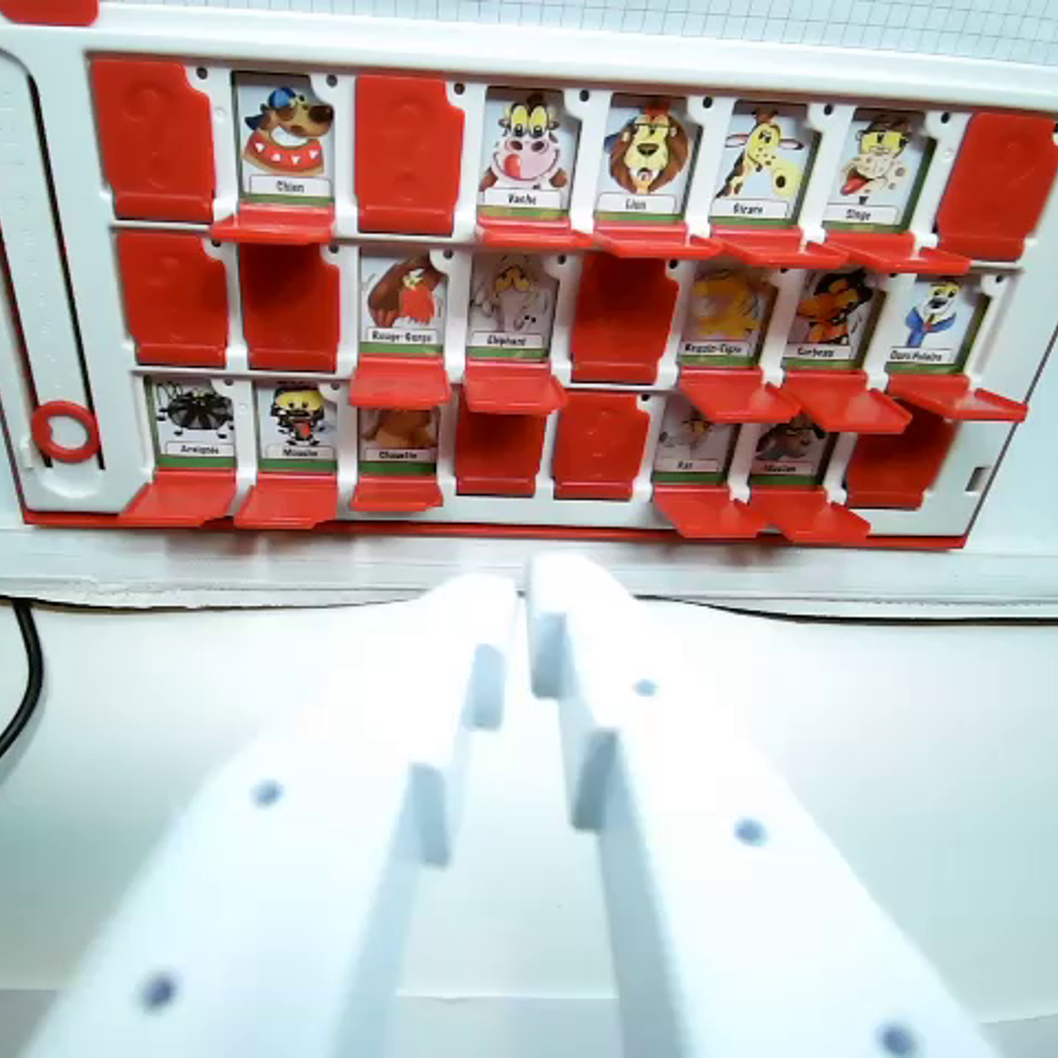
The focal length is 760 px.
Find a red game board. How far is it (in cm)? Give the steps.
Pixel: (501, 287)
Edges: (486, 532), (496, 69)
Apparent size = √((496 - 486)² + (532 - 69)²) = 463 px
Physical size ≈ 13.5 cm
Distance = focal length · physical size / apparent size = 760 · 13.5 / 463 = 22.2 cm
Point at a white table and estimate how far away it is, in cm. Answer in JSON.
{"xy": [962, 730], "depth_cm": 26.1}
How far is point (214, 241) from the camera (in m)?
0.208
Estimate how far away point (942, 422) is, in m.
0.239
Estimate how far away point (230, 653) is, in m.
0.258
